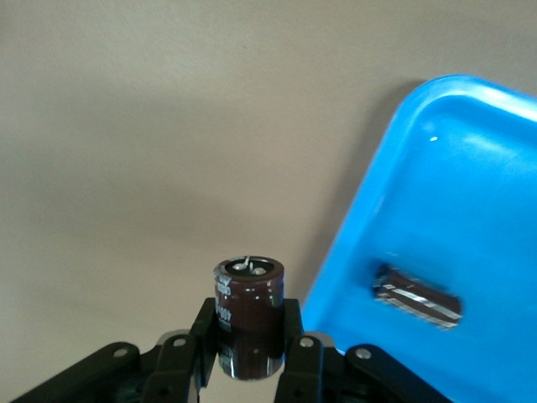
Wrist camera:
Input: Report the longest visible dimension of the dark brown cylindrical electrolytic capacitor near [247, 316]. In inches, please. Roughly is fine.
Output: It comes to about 2 inches.
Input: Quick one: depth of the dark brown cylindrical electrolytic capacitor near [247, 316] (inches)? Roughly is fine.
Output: Estimated at 5 inches.
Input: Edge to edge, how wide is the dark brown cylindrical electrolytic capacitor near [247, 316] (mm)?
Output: roughly 28 millimeters
